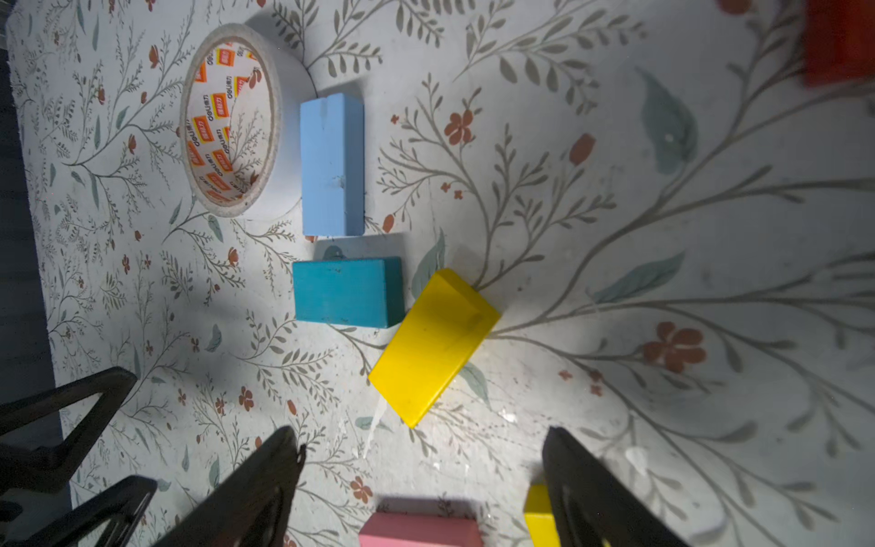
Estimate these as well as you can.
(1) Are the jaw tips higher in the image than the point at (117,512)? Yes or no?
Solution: Yes.
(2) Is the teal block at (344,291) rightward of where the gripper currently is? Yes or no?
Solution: No.
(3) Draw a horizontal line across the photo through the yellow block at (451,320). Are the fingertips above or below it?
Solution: Below.
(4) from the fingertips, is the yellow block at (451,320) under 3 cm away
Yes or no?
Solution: No.
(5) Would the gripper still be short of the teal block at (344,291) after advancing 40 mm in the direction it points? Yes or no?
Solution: Yes.
